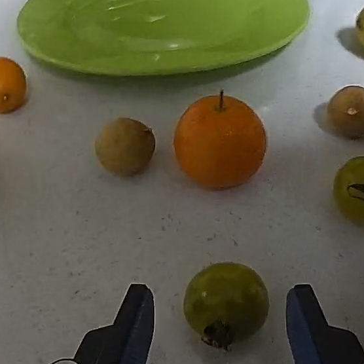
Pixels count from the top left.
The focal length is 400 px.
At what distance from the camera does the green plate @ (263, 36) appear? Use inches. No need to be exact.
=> 10 inches
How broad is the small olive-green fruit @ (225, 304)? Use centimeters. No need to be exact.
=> 3 centimeters
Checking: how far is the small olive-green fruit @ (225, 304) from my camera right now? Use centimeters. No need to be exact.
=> 13 centimeters
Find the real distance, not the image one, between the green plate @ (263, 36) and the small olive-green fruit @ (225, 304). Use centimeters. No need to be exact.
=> 19 centimeters
